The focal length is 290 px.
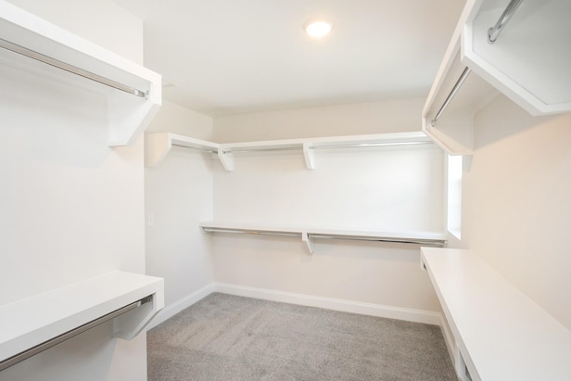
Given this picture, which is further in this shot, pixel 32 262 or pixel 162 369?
pixel 162 369

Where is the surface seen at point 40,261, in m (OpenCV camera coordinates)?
(-1.03, 0.30, 1.20)

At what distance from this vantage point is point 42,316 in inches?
39.9

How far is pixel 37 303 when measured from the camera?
1.12 m

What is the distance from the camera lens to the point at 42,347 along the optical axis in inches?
37.4

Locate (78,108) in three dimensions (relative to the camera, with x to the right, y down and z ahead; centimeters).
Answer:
(-98, -39, 136)

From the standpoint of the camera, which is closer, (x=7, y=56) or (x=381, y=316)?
(x=7, y=56)

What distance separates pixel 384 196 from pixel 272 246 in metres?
1.39

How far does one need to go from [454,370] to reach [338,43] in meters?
2.42

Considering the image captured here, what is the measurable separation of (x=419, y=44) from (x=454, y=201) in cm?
141

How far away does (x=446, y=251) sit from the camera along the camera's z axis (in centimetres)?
190

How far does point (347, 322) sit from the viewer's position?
9.36ft

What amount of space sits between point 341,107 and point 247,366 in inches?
102

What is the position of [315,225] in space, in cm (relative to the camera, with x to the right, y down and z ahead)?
(33, 39, 319)

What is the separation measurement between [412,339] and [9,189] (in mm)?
2912

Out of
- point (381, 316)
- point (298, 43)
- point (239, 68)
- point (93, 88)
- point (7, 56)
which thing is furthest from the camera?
point (381, 316)

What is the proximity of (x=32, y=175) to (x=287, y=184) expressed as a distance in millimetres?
2403

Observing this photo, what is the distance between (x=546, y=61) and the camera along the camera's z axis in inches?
31.2

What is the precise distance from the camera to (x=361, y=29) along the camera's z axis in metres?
1.68

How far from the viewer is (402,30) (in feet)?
5.56

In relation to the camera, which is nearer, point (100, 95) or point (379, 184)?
point (100, 95)

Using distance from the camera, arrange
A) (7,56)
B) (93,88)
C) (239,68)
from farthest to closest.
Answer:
1. (239,68)
2. (93,88)
3. (7,56)

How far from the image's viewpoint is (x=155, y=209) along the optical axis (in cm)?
278
